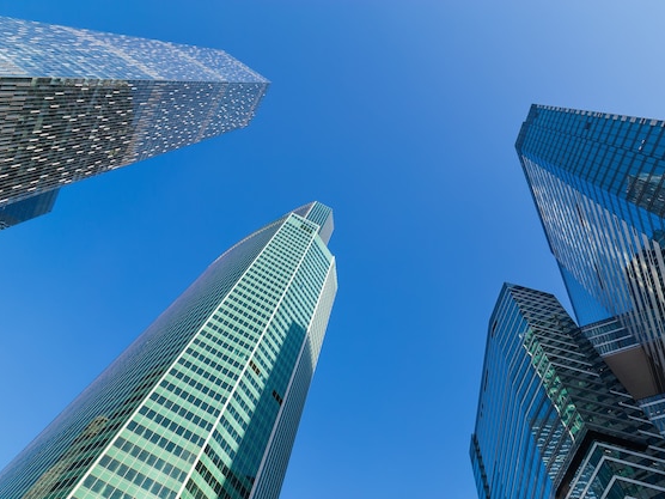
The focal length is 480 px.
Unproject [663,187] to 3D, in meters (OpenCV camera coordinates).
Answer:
(43.19, -8.13, 62.41)

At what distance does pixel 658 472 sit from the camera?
56648mm

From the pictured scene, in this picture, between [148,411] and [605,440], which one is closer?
[605,440]

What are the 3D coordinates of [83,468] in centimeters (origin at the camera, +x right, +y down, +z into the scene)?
(-3470, 3046, 6793)

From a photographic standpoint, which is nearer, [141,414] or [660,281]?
[660,281]

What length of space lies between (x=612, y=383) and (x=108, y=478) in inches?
3055

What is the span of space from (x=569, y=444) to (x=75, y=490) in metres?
66.3

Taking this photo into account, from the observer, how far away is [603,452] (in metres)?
59.9

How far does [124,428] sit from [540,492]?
214ft

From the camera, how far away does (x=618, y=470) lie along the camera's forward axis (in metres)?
56.8

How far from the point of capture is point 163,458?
72138 millimetres

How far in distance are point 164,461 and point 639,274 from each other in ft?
251

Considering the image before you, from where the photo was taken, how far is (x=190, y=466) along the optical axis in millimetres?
72381

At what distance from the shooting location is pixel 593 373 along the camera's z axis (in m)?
78.4

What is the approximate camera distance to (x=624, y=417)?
68.6 meters

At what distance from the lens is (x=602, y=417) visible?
221 feet

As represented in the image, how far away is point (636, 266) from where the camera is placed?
72.5 meters

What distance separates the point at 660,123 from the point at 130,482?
90.3 meters

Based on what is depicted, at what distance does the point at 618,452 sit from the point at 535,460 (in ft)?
68.1

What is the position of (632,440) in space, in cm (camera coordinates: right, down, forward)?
(4004, 2557, 6394)

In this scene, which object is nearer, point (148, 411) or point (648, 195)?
point (648, 195)
